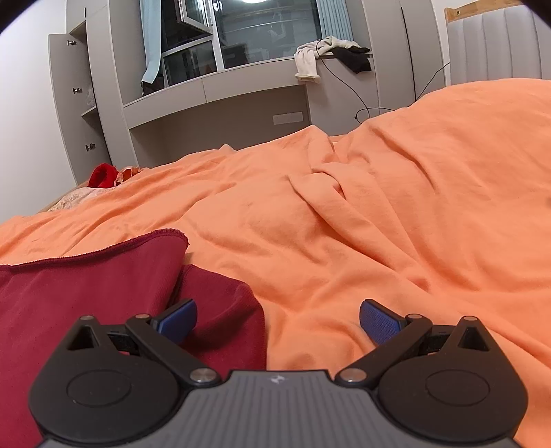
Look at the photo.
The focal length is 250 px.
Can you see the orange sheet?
Yes
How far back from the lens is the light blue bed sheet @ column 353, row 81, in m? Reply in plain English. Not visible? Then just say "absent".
absent
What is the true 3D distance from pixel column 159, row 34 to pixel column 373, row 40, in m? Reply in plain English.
Straight line: 1.725 m.
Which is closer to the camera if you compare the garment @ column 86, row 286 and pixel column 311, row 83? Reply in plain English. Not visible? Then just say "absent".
It looks like the garment @ column 86, row 286 is nearer.
